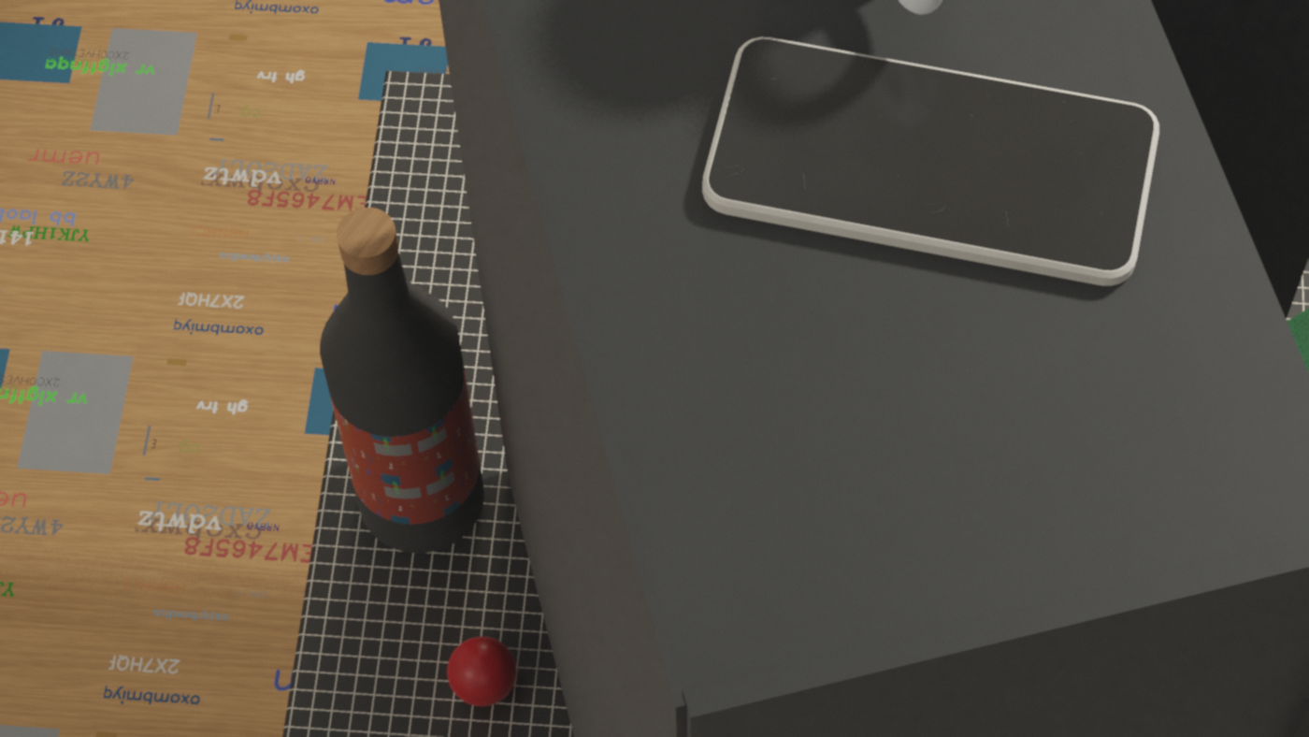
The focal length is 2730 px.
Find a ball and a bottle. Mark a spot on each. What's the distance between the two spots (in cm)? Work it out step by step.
Ball: pixel (481, 671), depth ≈ 154.8 cm
Bottle: pixel (400, 396), depth ≈ 146.1 cm
Gap in the image plane ≈ 16.2 cm
Depth gap = 154.8 − 146.1 = 8.7 cm
Total distance = √(gap in the image plane² + depth gap²) = √(16.2² + 8.7²) = 18.4 cm
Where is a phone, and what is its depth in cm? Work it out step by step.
Pixel: (933, 160)
Edge pixels: (718, 121), (1146, 199)
Size in pixels = √((1146 − 718)² + (199 − 121)²) = 435 px
Physical size ≈ 14.7 cm
Depth = focal length × physical size ÷ size in pixels = 2730 × 14.7 ÷ 435 = 92.3 cm
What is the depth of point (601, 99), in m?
0.946
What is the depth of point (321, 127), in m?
2.509
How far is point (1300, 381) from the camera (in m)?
0.887
